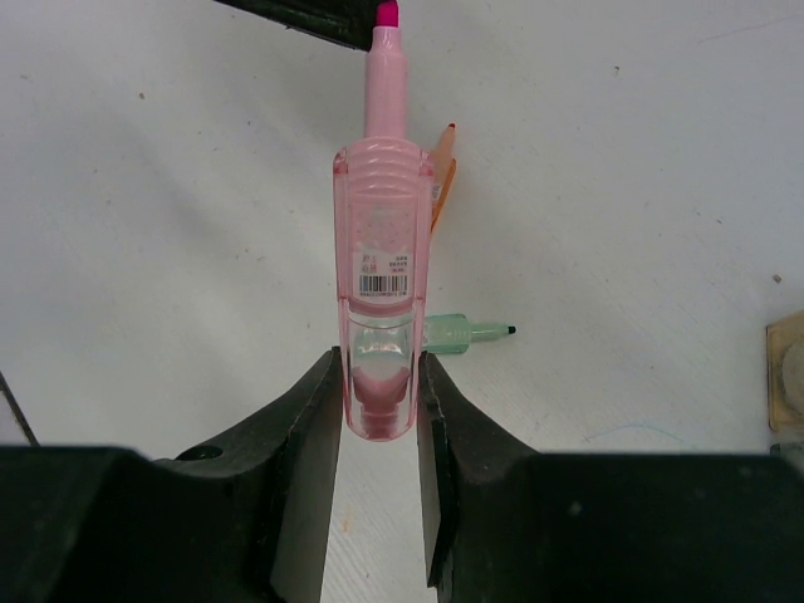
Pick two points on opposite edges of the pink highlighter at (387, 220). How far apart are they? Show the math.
Actual size ≈ 2.6 cm
Edges: (336, 222), (430, 219)
Size in the image = √((430 − 336)² + (222 − 219)²) = 94 px
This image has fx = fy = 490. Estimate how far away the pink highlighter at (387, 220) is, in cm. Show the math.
Depth = focal length × actual size / size in the image = 490 × 2.6 / 94 = 13.6 cm
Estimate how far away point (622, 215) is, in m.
0.37
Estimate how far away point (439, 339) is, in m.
0.34
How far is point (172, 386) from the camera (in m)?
0.35
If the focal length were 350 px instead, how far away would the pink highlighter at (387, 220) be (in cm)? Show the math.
Depth = focal length × actual size / size in the image = 350 × 2.6 / 94 = 9.7 cm
